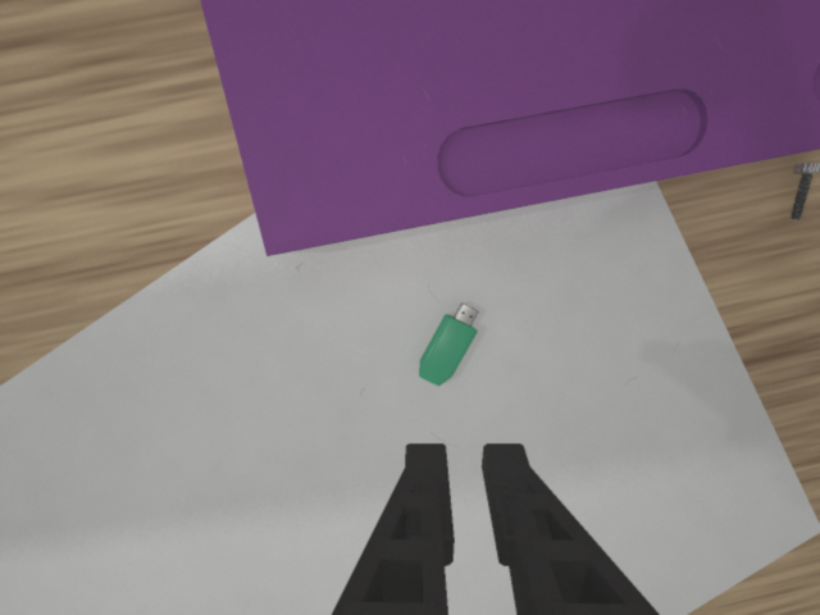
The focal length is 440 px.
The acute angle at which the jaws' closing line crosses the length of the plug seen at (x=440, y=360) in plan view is 62°.
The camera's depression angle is 77°.
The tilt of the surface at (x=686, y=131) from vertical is 90°.
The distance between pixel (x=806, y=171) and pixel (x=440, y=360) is 16.2 centimeters.
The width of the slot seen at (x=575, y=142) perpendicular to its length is 2.2 centimeters.
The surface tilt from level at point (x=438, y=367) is 2°.
